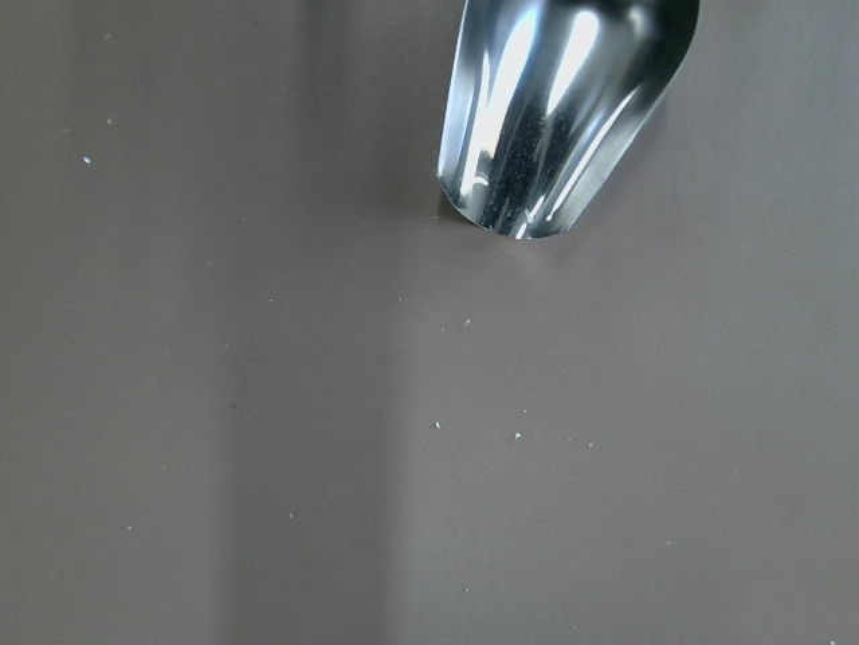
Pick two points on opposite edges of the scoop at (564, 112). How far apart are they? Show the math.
Physical span ≈ 8.6 cm
Edge pixels: (450, 94), (642, 125)
Apparent span = √((642 − 450)² + (125 − 94)²) = 194 px
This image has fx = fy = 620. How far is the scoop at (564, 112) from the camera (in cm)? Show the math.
Depth = focal length × physical span / apparent span = 620 × 8.6 / 194 = 27.5 cm
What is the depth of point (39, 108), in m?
0.319
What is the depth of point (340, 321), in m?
0.316
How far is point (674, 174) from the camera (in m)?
0.299
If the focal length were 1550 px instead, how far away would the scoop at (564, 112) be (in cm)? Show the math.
Depth = focal length × physical span / apparent span = 1550 × 8.6 / 194 = 68.7 cm
